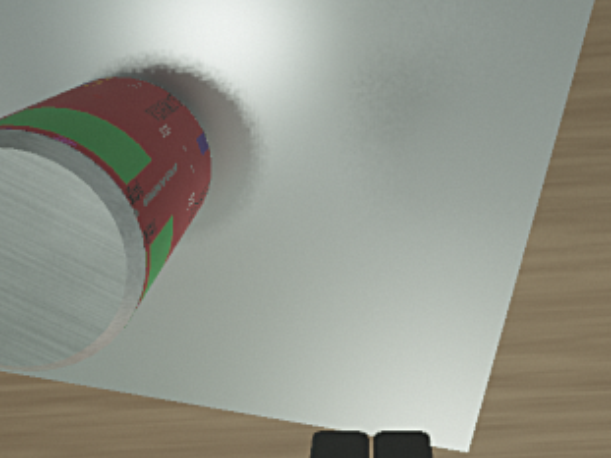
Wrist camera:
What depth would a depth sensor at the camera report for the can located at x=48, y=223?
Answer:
19.9 centimetres
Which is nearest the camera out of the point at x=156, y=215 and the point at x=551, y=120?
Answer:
the point at x=156, y=215
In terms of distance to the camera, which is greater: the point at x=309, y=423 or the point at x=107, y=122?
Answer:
the point at x=309, y=423
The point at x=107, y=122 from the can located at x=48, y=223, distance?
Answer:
4.2 centimetres
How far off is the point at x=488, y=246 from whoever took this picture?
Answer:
31.1 centimetres
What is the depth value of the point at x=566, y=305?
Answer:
32.0 centimetres
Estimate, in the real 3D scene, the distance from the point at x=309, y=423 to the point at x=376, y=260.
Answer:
8.9 centimetres
